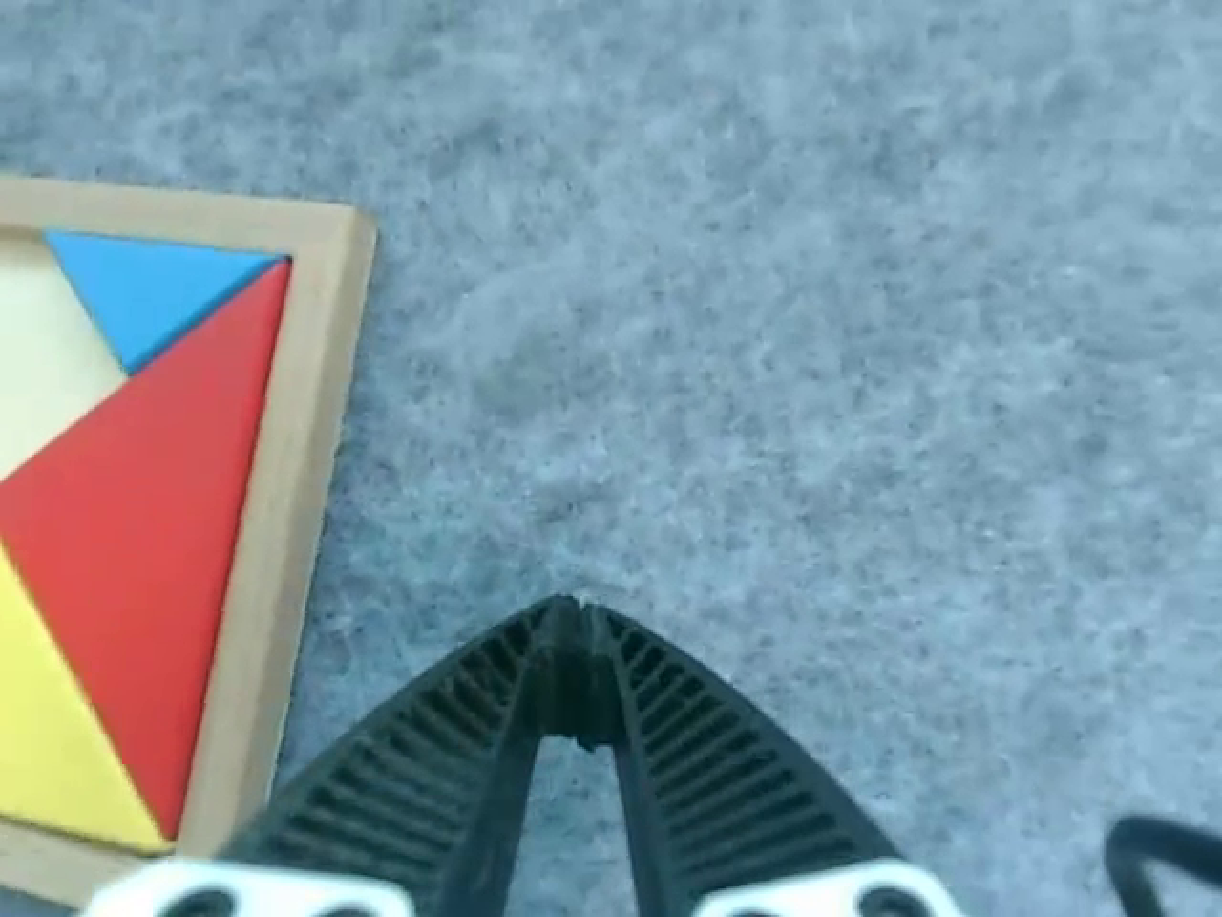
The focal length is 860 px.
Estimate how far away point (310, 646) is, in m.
0.143
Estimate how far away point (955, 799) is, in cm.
12.5
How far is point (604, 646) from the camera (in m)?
0.112
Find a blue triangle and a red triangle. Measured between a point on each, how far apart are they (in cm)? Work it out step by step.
Blue triangle: at (146, 291), depth ≈ 14.7 cm
Red triangle: at (121, 514), depth ≈ 14.1 cm
Offset in the image plane ≈ 3.8 cm
Depth offset = 14.7 - 14.1 = 0.6 cm
Total distance = √(offset in the image plane² + depth offset²) = √(3.8² + 0.6²) = 3.8 cm
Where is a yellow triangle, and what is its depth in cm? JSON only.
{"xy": [65, 782], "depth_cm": 13.6}
